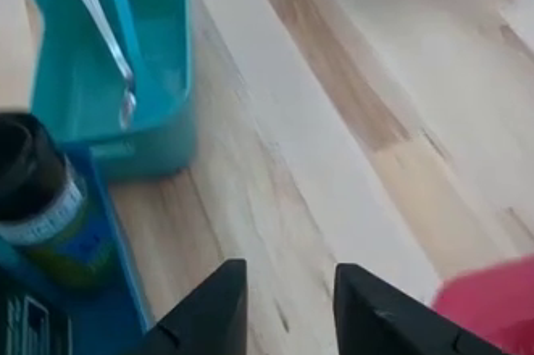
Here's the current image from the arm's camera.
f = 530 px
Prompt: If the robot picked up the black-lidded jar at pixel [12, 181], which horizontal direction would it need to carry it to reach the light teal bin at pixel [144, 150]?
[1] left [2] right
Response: [2]

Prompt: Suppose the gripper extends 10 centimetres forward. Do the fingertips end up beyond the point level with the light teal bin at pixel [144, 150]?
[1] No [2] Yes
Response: [1]

